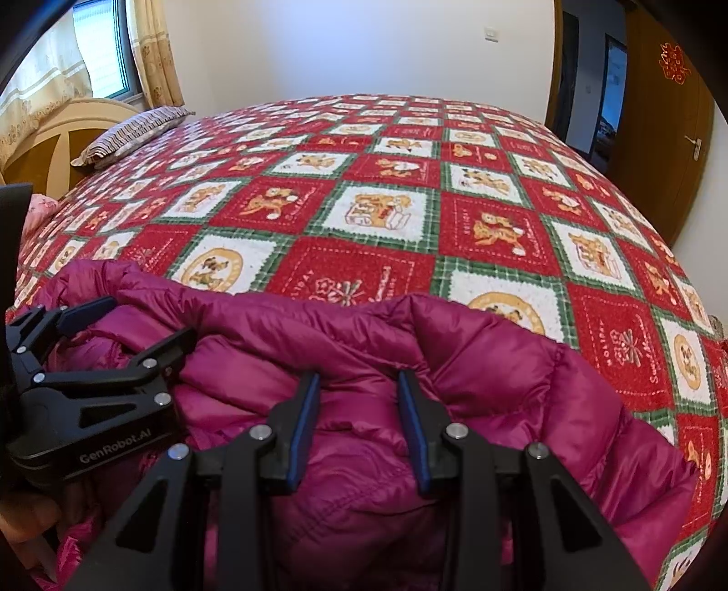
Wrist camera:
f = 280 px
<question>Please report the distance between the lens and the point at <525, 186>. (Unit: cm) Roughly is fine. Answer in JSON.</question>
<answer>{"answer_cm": 25}</answer>
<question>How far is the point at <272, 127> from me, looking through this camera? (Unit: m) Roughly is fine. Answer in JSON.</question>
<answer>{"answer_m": 0.47}</answer>
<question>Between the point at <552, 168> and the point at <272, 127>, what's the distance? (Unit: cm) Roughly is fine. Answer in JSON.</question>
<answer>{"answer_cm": 53}</answer>
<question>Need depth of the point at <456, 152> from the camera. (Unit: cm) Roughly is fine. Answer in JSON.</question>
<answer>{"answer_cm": 31}</answer>
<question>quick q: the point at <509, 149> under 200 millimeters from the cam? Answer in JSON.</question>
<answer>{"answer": false}</answer>
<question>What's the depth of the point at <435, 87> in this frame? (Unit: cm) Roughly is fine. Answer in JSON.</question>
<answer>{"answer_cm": 120}</answer>
